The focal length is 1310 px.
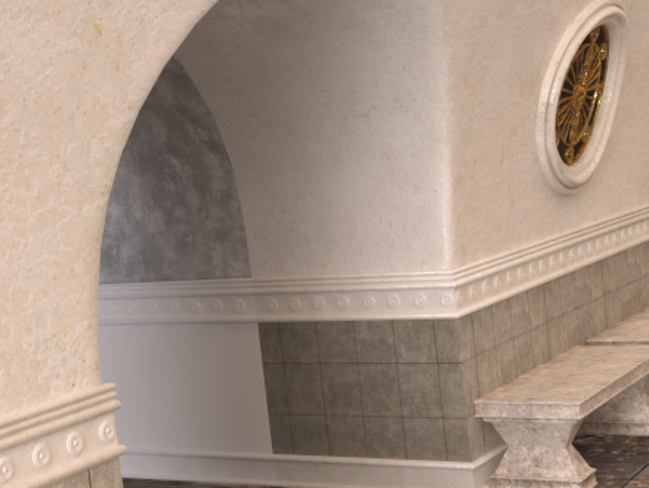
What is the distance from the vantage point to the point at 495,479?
7.01m

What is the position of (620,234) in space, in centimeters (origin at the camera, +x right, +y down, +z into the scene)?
(205, -7, 904)

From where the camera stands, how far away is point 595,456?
750 cm

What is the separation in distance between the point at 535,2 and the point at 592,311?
2.36 m

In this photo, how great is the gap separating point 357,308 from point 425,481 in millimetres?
1014

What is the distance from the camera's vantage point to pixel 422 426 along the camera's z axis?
23.3 ft

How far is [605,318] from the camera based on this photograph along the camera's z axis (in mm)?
8723

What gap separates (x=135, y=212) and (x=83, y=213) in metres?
3.50

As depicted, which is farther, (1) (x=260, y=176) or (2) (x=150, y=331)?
(2) (x=150, y=331)

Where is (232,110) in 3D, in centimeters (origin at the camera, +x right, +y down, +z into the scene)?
(-50, -74, 725)

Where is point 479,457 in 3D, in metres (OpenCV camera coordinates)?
(0.84, 1.15, 7.04)

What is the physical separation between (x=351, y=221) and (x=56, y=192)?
9.89 feet

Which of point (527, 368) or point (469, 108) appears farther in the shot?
point (527, 368)

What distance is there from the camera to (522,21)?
7.03 metres

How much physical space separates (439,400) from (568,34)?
2.28 metres

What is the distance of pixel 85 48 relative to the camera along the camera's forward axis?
423 cm

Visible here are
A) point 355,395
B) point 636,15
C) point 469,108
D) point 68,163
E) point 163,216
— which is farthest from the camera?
point 636,15

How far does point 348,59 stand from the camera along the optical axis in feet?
21.9

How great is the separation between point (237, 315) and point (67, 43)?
3.66 m

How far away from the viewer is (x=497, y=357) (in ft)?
23.9

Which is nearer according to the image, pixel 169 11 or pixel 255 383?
pixel 169 11

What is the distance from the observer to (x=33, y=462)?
14.1ft

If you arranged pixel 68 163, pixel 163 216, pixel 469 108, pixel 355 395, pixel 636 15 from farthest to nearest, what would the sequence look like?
pixel 636 15 > pixel 163 216 > pixel 355 395 > pixel 469 108 > pixel 68 163
